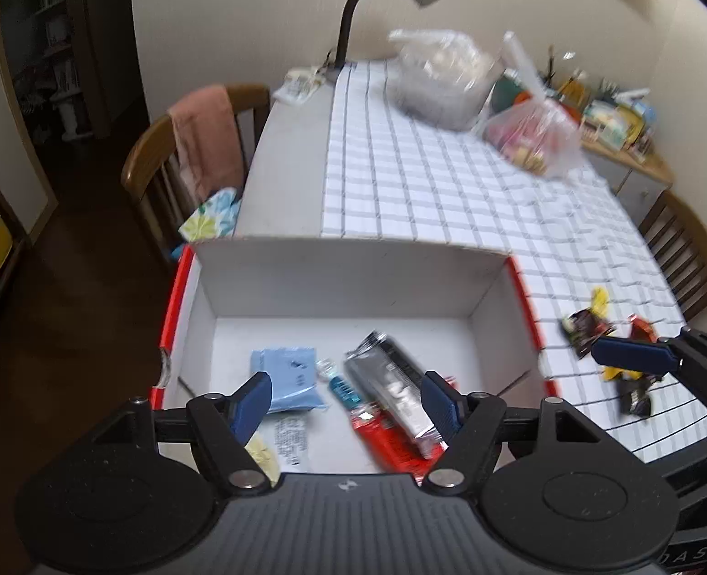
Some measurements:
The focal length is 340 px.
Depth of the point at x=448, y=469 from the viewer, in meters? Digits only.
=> 0.06
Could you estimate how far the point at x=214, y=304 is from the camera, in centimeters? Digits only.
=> 31
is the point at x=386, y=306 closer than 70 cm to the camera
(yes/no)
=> Yes.
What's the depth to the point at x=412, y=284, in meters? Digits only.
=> 0.31
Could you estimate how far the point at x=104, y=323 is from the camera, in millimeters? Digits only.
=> 1040
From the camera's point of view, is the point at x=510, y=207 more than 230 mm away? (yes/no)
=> Yes.
